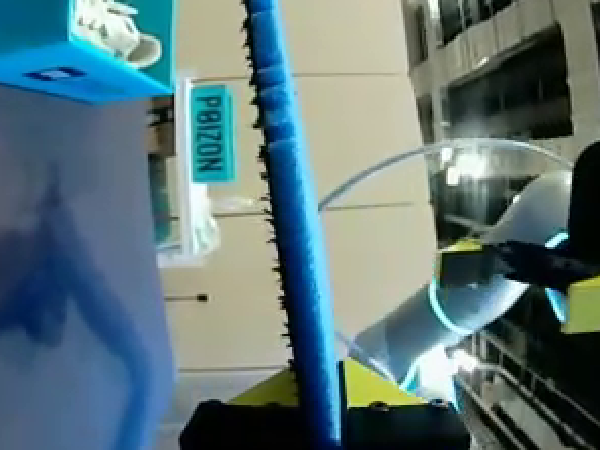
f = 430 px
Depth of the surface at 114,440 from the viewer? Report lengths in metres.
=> Around 0.583 m
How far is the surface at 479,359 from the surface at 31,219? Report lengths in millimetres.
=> Around 7419 mm
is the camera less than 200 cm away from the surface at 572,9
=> No
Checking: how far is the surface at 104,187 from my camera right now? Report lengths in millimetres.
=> Around 674 mm
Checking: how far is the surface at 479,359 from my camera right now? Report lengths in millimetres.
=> Around 6630 mm
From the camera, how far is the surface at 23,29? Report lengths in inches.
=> Around 10.3 in
